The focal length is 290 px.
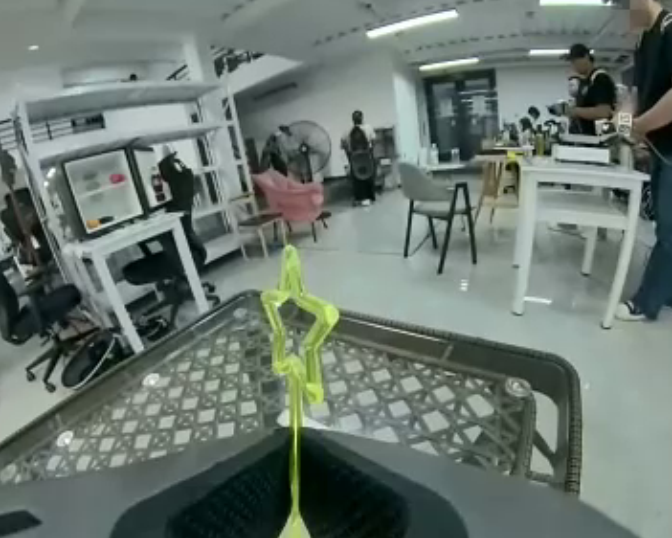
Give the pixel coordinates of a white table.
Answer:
[609,173]

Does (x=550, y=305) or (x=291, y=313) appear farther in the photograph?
(x=550, y=305)

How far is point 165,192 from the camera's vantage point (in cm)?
180.7

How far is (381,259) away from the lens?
2.376 meters

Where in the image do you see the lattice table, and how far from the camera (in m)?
(454,380), 0.336 m

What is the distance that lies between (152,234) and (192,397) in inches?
53.49

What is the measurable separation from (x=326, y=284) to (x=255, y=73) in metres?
4.951

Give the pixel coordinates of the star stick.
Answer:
(301, 328)

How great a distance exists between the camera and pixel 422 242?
8.607ft

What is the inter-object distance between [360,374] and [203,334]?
1.026 feet

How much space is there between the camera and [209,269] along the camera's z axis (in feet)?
8.942

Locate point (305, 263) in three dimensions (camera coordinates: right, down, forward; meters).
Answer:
(-0.265, -0.052, 2.507)

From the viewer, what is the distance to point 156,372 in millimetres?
407

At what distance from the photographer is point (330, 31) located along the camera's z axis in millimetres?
3639

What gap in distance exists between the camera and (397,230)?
3.021 meters

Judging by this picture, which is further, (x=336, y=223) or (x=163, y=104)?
(x=336, y=223)

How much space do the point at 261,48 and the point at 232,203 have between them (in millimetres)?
2829

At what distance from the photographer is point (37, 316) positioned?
1126 millimetres

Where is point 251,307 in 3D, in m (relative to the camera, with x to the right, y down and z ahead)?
(-0.175, 0.079, 0.578)

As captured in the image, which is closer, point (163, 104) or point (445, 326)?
point (445, 326)
